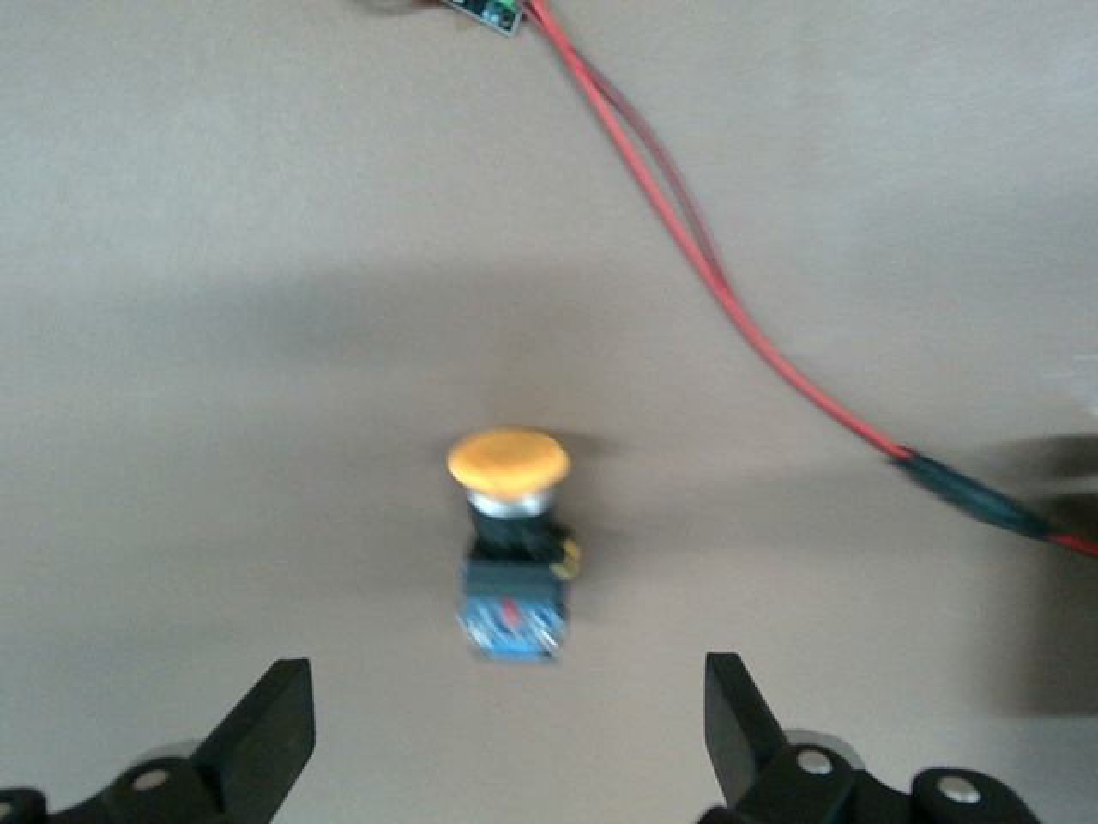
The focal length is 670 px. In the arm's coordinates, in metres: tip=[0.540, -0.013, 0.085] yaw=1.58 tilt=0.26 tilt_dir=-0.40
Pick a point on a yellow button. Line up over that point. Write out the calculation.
Yellow button: at (508, 464)
Where the gripper would land: (544, 537)
Error right in the image ≈ -0.011 m
Error up in the image ≈ 0.027 m
Image right, in the arm's axes = (cos(yaw), sin(yaw)) = (cos(1.58), sin(1.58)) = (-0.009, 1.000)
Image up, in the arm's axes = (-sin(yaw), cos(yaw)) = (-1.000, -0.009)
Move = error right × image right + error up × image up = -0.011 × (-0.009, 1.000) + 0.027 × (-1.000, -0.009) = (-0.027, -0.011) m
New position = tip + move = (0.540, -0.013) + (-0.027, -0.011) = (0.513, -0.024) m
Distance to move = √((-0.027)² + (-0.011)²) = 0.029 m
Lined up before the move (within 0.02 m)? 0.029 ≥ 0.02, so no
